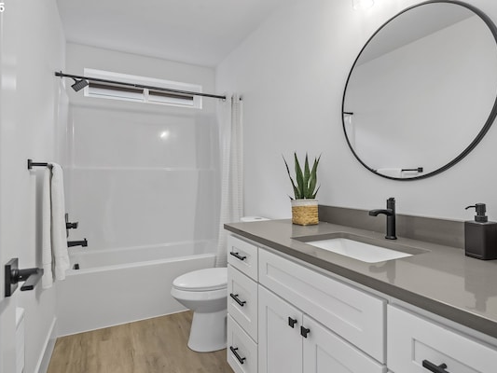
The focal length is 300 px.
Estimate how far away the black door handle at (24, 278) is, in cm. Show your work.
Edges: (11, 258), (11, 295)
Physical size ≈ 8.2 cm
Size in the image = 295 − 258 = 37 px
Distance from the camera = focal length × physical size ÷ size in the image = 300 × 8.2 ÷ 37 = 66.5 cm
